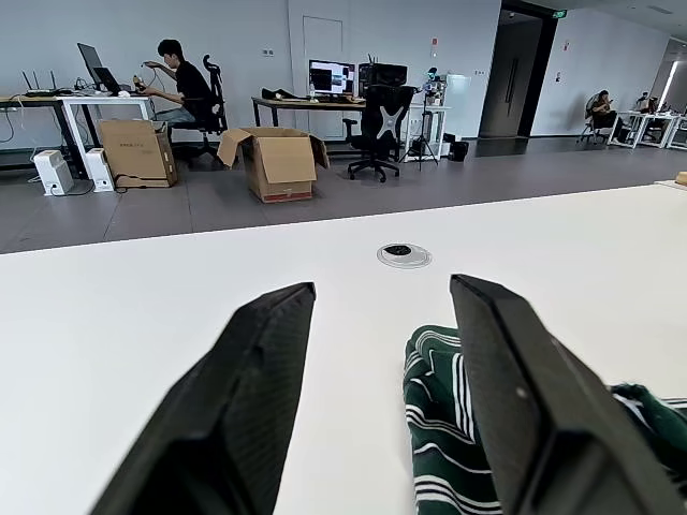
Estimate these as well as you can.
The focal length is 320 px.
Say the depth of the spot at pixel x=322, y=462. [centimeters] 18.8 centimeters
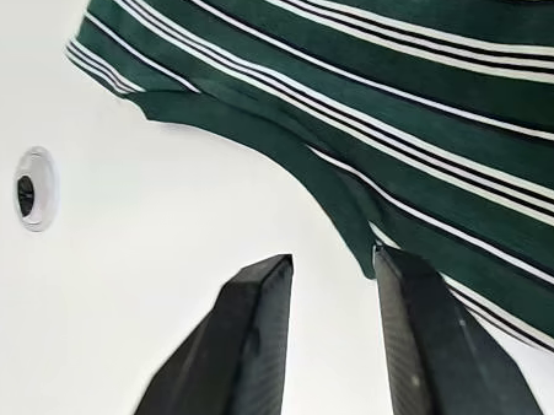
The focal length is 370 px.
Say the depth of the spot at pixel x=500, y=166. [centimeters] 13.6 centimeters
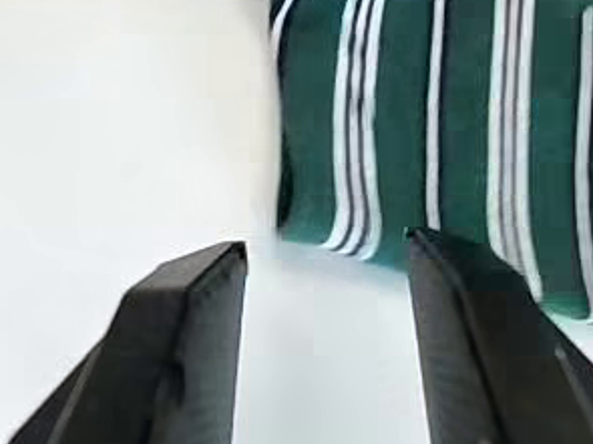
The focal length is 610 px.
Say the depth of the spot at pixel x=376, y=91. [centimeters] 16.6 centimeters
